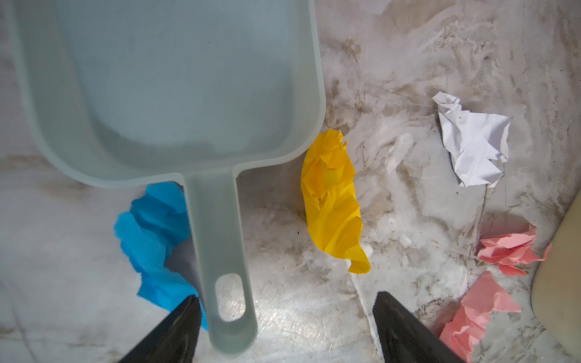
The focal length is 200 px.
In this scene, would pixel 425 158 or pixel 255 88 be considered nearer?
pixel 255 88

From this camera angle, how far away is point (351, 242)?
0.392 ft

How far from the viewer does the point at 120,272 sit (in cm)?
10.8

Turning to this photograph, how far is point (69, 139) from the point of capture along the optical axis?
93 millimetres

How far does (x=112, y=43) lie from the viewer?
9.8 cm

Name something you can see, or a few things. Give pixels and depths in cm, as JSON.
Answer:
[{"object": "blue scrap", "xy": [150, 239], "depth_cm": 9.8}, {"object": "pale grey dustpan", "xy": [175, 94], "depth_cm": 10.6}, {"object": "yellow scrap", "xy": [333, 201], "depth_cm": 12.9}]

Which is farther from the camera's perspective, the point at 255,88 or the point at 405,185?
the point at 405,185

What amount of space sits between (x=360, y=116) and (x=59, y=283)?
0.188 metres

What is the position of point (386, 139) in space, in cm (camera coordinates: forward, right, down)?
(14.0, 6.9, -3.3)

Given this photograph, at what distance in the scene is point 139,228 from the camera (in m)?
0.097

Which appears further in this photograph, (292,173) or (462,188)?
(462,188)

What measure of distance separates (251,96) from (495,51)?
192 mm

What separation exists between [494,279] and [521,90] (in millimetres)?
152

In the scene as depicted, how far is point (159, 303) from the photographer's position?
10.7 cm

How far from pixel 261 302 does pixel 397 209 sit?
111 mm

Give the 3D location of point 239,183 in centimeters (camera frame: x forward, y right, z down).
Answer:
(11.9, -2.7, -0.4)

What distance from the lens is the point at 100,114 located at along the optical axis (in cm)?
9.9

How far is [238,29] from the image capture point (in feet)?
0.363
